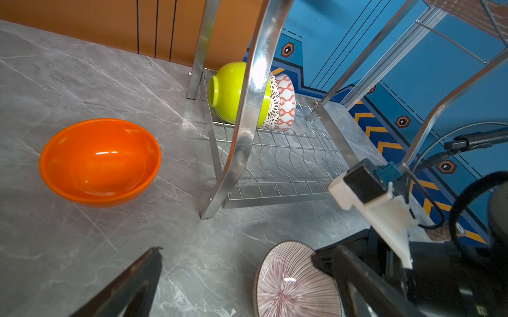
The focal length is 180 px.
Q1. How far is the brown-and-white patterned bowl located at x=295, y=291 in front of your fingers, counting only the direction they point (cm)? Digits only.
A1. 7.6

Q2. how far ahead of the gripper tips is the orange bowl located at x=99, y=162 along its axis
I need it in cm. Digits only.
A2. 14.0

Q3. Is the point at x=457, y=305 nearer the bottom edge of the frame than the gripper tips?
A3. yes

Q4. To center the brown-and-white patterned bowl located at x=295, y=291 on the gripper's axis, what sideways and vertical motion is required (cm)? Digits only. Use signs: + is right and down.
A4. (6.4, 17.7)

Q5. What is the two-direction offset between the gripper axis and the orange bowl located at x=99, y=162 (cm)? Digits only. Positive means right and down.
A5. (-19.3, 2.4)

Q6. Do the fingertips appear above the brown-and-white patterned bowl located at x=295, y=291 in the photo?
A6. yes

